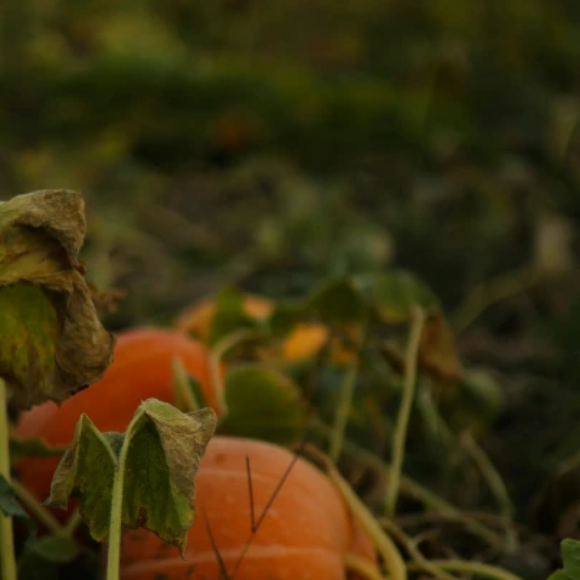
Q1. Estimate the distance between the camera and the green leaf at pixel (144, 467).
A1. 4.7 ft

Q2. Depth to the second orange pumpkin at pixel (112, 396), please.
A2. 6.3 ft

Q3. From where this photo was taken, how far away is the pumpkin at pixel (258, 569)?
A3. 5.6 ft

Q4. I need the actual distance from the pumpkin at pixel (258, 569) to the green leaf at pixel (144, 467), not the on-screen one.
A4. 1.0 ft

